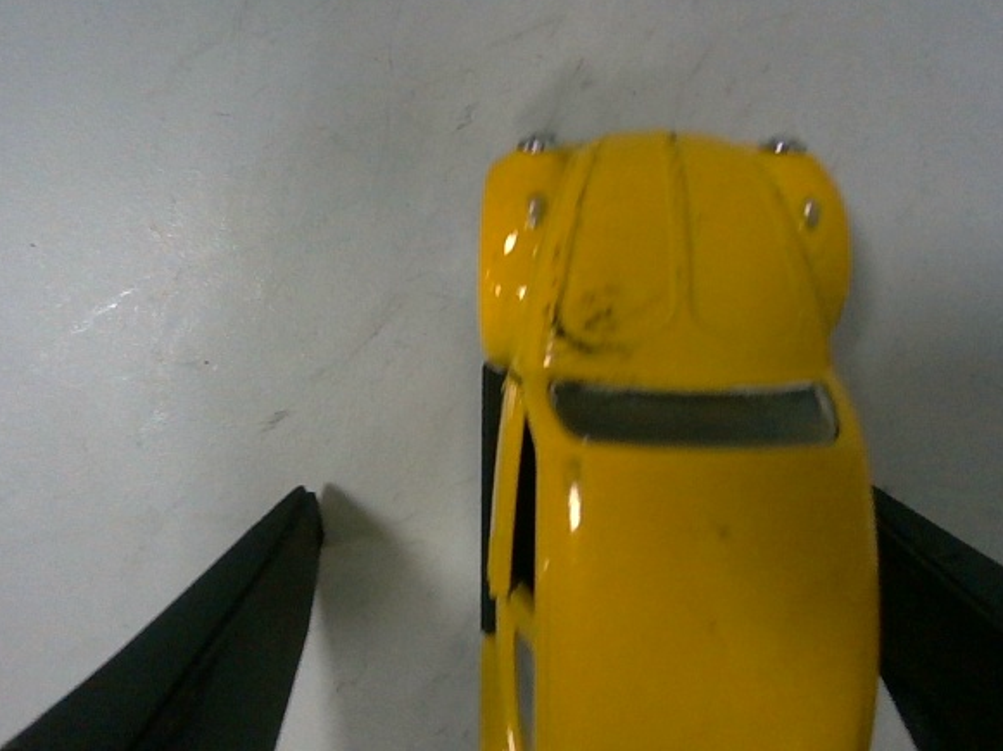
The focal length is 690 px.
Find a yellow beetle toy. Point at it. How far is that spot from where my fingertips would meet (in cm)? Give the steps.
Where the fingertips would meet: pixel (536, 499), depth ≈ 10.0 cm
Yellow beetle toy: pixel (681, 442), depth ≈ 7.0 cm
Forward = object depth - fingertip depth = 7.0 - 10.0 = -3.0 cm
Right of the fingertips ≈ 1.2 cm
Down from the fingertips ≈ -1.3 cm
Straight-line distance = √(forward² + right² + down²) = √((-3.0)² + 1.2² + (-1.3)²) = 3.5 cm
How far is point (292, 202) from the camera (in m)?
0.10
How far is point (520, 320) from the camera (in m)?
0.08
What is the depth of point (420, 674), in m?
0.10
